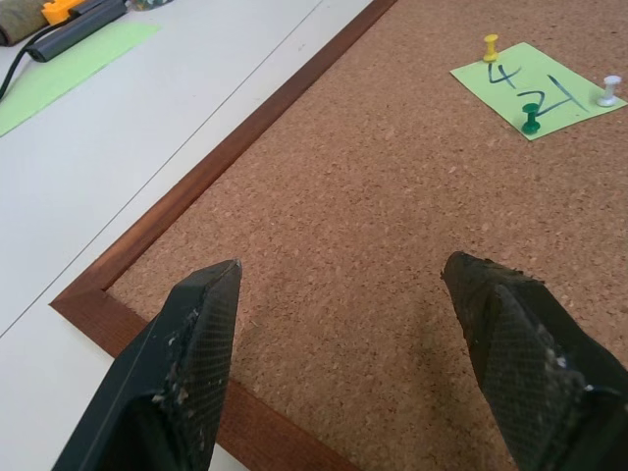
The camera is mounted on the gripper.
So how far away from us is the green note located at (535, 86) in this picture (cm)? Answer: 20.1 centimetres
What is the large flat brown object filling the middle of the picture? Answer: It is a cork board with a wooden frame.
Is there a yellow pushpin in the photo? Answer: Yes, there is.
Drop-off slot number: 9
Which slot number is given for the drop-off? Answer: Slot 9
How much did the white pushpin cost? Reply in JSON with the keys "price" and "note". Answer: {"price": null, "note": "The photo can't show what the pushpin cost."}
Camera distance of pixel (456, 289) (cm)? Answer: 11.2 centimetres
